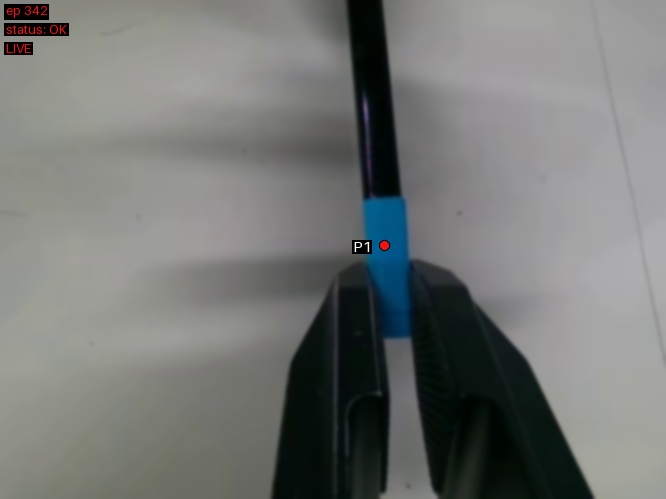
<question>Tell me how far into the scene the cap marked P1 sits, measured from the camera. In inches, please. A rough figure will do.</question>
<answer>The cap marked P1 sits about 4 inches away.</answer>
